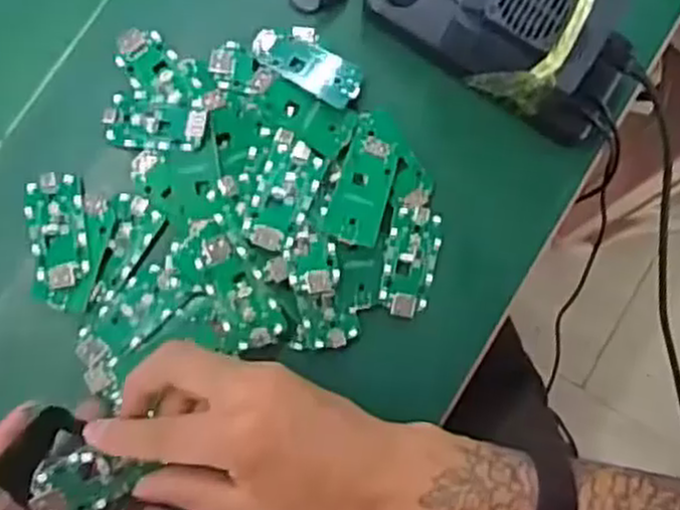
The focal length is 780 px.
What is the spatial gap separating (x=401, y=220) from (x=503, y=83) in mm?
98

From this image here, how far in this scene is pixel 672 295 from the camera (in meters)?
1.169

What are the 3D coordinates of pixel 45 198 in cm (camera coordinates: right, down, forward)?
(-16.1, -3.1, 45.0)

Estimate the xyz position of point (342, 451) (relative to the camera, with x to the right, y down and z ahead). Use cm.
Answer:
(0.1, 9.2, 36.7)

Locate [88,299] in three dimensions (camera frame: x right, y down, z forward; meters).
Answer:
(-0.138, 0.024, 0.446)

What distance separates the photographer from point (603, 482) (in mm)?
394

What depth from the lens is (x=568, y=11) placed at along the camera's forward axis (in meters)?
0.403

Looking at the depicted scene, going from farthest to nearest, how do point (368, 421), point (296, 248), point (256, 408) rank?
point (296, 248)
point (368, 421)
point (256, 408)

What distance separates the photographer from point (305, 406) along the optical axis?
1.193ft

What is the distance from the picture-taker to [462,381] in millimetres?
462

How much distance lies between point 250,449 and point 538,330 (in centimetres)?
89.3

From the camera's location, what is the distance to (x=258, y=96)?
454 millimetres

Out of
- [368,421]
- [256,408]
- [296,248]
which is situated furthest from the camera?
[296,248]

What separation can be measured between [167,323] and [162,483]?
0.094 metres

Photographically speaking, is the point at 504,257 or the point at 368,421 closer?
the point at 368,421

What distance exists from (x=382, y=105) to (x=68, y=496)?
273 mm

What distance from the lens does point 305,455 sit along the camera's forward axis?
0.355 meters

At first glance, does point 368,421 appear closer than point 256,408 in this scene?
No

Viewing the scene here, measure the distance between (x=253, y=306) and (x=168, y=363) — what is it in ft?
0.272

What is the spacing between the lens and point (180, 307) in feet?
1.456

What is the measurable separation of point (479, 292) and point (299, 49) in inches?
7.02

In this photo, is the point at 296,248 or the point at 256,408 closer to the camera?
the point at 256,408

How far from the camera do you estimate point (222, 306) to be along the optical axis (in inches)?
17.29
